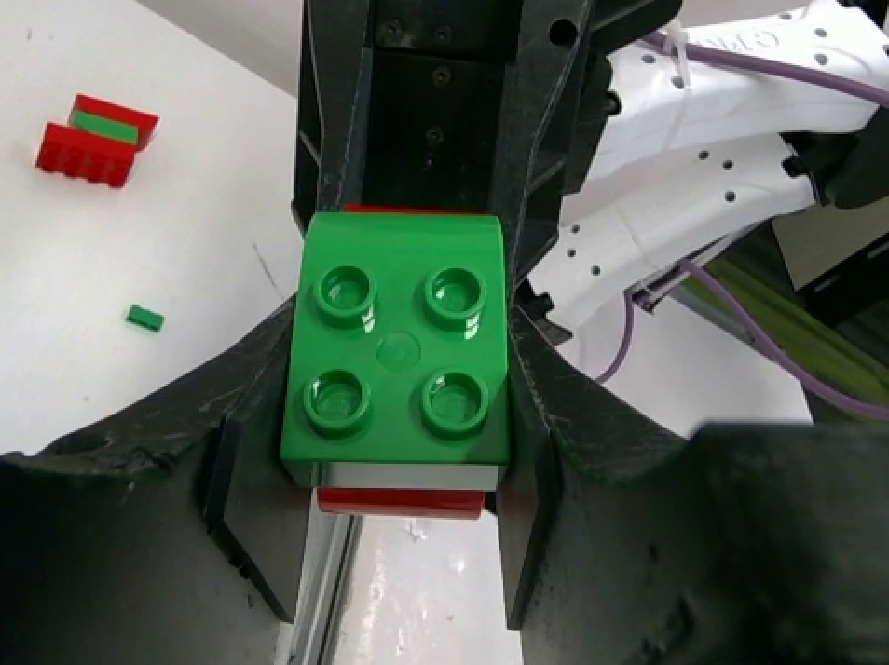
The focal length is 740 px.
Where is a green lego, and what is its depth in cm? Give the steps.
Pixel: (396, 377)
Edges: (393, 486), (399, 214)
Apparent size = sqrt((399 - 393)^2 + (486 - 214)^2) = 272 px
Physical size ≈ 4.3 cm
Depth = focal length * physical size / apparent size = 740 * 4.3 / 272 = 11.7 cm
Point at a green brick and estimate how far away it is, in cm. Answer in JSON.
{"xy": [97, 125], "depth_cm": 55.6}
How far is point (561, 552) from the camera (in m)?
0.07
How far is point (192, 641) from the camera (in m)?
0.07
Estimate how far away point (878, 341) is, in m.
3.78
